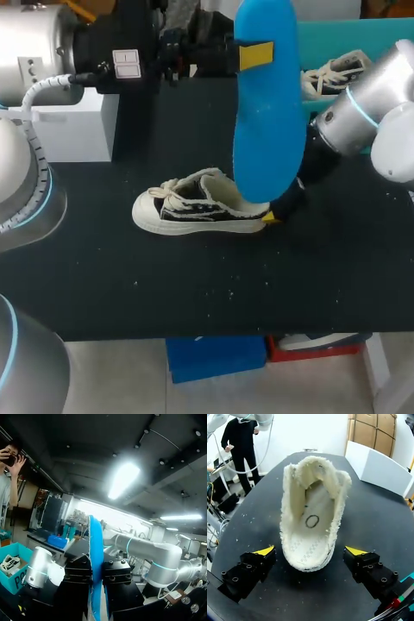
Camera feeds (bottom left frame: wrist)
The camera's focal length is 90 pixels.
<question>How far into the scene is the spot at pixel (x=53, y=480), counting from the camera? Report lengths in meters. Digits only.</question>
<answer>3.563</answer>
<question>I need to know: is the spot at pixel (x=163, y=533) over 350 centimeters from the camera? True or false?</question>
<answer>True</answer>
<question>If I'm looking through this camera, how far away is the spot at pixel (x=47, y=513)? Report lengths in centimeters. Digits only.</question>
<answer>173.9</answer>
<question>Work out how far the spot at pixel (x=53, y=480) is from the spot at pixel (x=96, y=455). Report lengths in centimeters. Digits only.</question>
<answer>255.3</answer>
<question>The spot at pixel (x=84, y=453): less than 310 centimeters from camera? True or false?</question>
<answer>True</answer>
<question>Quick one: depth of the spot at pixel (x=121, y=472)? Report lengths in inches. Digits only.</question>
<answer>76.9</answer>
